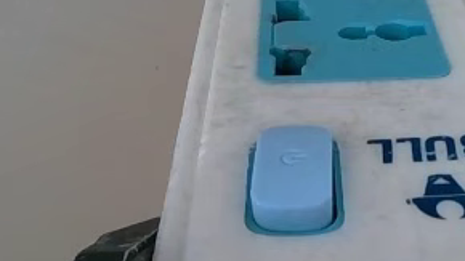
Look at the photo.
Question: If a lid made to fit the blue switch were put over the power strip, would it be too small?
Answer: yes

Question: Is a small cleared corner of the counter enough for the power strip if it's enough for the blue switch?
Answer: no

